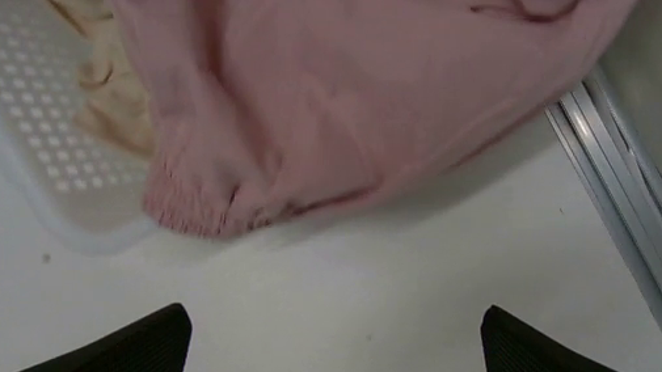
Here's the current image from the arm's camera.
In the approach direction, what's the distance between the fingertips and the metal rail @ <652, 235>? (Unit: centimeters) 16.8 centimeters
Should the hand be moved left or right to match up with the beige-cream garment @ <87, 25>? left
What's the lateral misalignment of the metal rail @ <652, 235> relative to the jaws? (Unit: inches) right by 8.8 inches
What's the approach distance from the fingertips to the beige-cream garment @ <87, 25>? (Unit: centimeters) 27.2 centimeters
